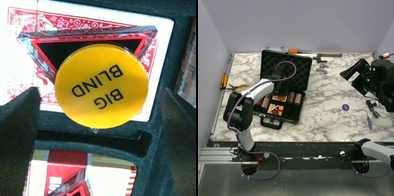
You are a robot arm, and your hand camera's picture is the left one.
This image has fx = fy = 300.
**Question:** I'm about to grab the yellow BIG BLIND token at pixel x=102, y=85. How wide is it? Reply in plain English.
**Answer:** 48 millimetres, roughly.

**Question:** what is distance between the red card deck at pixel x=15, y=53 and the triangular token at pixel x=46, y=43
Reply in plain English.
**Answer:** 20 millimetres

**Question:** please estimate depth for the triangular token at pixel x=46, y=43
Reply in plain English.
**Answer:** About 152 millimetres from the camera.

